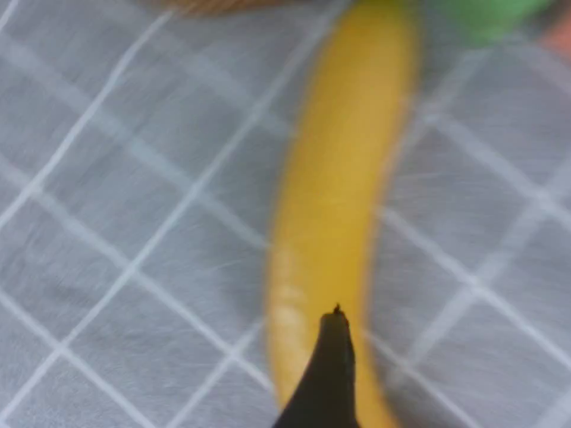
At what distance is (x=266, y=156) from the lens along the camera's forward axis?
0.214m

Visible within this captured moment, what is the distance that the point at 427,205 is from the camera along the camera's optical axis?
0.207 m

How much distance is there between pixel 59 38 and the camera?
0.725 feet

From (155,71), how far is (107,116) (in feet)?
0.088

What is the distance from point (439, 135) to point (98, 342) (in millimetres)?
156

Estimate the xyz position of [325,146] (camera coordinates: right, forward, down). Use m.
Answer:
(0.013, 0.172, -0.022)

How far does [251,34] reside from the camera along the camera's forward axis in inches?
8.56

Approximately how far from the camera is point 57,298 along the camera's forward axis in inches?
8.50

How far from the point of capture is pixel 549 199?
8.02 inches

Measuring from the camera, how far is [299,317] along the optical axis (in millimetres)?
172

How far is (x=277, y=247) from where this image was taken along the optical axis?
0.175m

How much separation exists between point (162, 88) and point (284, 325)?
4.29 inches

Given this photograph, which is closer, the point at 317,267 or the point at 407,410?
the point at 317,267

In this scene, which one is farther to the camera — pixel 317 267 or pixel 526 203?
pixel 526 203

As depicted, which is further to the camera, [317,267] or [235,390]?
[235,390]

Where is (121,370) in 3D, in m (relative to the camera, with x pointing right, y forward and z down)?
(-0.065, 0.212, 0.062)

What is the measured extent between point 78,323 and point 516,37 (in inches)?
8.00

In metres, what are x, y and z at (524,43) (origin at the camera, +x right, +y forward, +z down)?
(0.091, 0.207, -0.065)

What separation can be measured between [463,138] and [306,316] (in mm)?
94

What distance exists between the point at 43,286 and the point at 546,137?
0.204 metres

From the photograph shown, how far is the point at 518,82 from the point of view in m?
0.208
